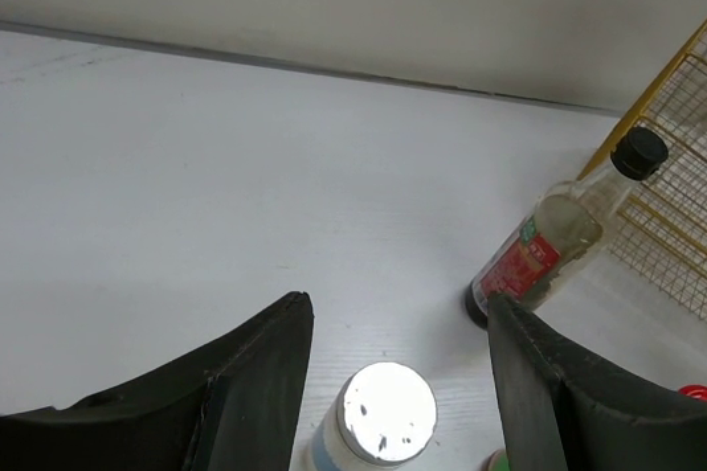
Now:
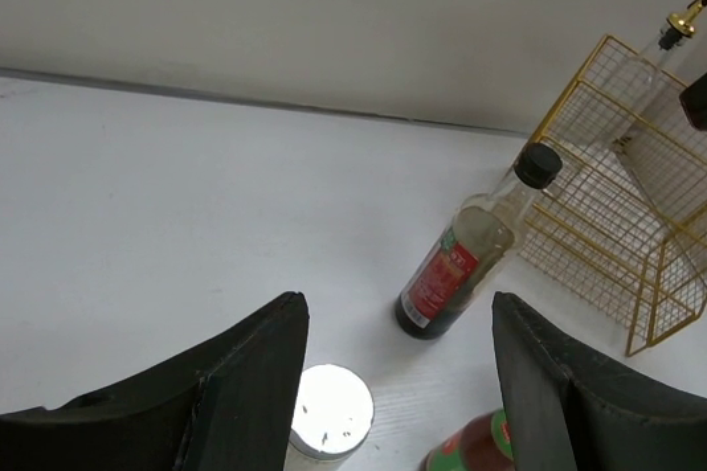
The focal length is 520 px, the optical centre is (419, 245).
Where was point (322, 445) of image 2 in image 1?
[379, 451]
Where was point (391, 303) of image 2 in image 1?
[461, 291]
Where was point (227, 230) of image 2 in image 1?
[297, 205]
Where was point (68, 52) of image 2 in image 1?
[153, 19]
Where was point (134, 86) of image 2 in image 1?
[214, 54]
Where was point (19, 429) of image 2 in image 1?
on the gripper
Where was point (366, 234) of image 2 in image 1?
[439, 216]
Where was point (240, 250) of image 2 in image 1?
[309, 226]
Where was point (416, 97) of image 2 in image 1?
[501, 69]
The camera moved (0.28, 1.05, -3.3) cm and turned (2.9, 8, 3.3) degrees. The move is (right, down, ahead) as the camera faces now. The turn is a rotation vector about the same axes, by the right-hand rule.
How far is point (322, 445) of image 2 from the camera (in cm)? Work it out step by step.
In image 1: (379, 451)
Lens distortion: small
Without the rotation = (379, 451) rotated by (-2.9, -8, -3.3) degrees = (316, 491)
Disparity in y = 491 - 445 = 46 px
Pixels from centre = 491 - 245 = 246 px
Depth = (focal length · move down - pixels from centre · move ahead) / disparity = (520 · 1.05 - 246 · (-3.3)) / 46 = (546 - (-811.8)) / 46 = 1357.8 / 46 = 29.5 cm
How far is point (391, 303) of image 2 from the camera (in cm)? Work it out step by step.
In image 1: (461, 291)
Lens distortion: small
Without the rotation = (461, 291) rotated by (-2.9, -8, -3.3) degrees = (392, 317)
Disparity in y = 317 - 303 = 14 px
Pixels from centre = 317 - 245 = 72 px
Depth = (focal length · move down - pixels from centre · move ahead) / disparity = (520 · 1.05 - 72 · (-3.3)) / 14 = (546 - (-237.6)) / 14 = 783.6 / 14 = 56.0 cm
